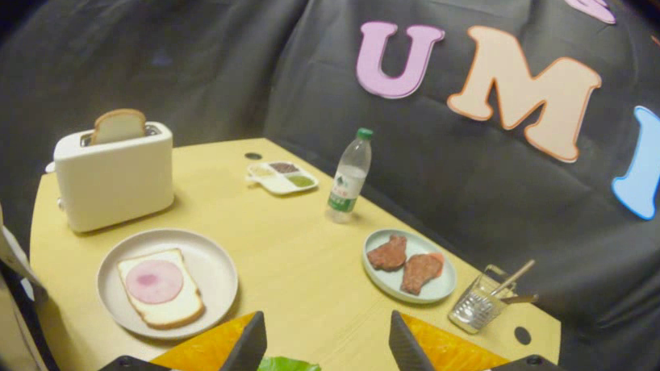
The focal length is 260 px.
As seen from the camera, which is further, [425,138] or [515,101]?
[425,138]

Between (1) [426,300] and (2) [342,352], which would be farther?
(1) [426,300]

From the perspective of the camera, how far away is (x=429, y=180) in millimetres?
667

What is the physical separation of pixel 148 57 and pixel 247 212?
0.77 metres

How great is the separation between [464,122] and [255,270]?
586mm

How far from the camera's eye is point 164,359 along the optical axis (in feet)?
0.22

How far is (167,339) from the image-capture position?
8.14 inches

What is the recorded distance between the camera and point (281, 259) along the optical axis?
0.43 m

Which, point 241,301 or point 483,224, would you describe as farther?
point 483,224

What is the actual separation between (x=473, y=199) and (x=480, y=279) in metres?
0.28

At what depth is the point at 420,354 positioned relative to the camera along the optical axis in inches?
3.16

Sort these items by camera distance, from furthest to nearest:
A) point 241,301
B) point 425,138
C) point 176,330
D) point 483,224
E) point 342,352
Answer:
point 425,138 → point 483,224 → point 241,301 → point 342,352 → point 176,330

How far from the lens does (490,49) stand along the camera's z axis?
0.47 metres

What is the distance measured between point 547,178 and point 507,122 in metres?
0.17

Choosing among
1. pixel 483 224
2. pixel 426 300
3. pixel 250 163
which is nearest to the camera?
pixel 426 300

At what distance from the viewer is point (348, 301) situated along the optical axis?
1.213 feet

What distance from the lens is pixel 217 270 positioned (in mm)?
346

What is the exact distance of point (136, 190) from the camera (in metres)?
0.37

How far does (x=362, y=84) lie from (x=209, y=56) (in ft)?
1.90

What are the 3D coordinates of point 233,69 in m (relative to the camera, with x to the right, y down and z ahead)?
(-0.368, -0.519, 0.881)

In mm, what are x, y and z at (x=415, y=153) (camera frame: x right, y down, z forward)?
(228, -102, 679)

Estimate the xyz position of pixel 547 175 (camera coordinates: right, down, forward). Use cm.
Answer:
(48.7, -4.5, 45.1)

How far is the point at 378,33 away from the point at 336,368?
2.962 ft
